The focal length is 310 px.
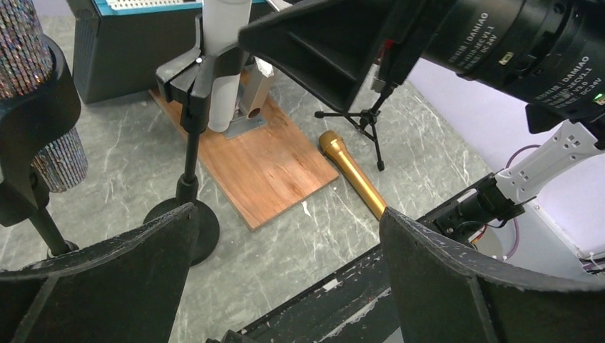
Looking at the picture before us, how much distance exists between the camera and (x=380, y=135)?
76.9cm

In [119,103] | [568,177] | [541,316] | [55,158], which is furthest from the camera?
[568,177]

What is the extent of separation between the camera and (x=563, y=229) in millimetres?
801

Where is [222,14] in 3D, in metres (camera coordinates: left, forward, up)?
(0.055, 0.214, 0.111)

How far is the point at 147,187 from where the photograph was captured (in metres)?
0.485

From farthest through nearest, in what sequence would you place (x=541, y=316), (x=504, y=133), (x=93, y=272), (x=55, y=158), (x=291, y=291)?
(x=504, y=133)
(x=291, y=291)
(x=55, y=158)
(x=93, y=272)
(x=541, y=316)

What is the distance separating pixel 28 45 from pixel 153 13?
8.61 inches

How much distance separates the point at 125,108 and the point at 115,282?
22.12 inches

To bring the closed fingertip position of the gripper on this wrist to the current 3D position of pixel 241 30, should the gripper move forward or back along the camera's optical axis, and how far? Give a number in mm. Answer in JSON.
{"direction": "forward", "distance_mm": 29}

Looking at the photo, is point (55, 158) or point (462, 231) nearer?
point (55, 158)

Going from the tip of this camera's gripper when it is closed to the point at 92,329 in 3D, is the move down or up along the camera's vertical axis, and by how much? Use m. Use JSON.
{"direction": "down", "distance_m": 0.020}

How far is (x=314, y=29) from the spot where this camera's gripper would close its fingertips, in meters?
0.096

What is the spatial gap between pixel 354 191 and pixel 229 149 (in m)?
0.261

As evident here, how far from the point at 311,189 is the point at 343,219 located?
0.276 ft

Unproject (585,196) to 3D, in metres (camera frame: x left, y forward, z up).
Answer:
(-0.694, 0.745, -0.057)

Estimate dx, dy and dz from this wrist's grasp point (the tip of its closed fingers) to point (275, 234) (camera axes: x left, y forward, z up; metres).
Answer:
(0.039, 0.367, -0.085)

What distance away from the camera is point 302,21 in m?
0.162

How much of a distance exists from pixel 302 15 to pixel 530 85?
13.1 cm

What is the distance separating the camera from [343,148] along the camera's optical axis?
63.4 centimetres

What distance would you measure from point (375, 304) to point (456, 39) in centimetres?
44.7

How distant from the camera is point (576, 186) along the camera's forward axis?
0.753 metres

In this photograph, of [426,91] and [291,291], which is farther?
[426,91]

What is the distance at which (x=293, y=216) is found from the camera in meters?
0.549

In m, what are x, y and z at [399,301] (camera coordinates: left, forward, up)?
(-0.038, 0.119, -0.050)

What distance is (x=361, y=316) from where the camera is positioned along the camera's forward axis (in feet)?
1.581

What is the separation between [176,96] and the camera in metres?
0.222

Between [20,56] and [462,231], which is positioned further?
[462,231]
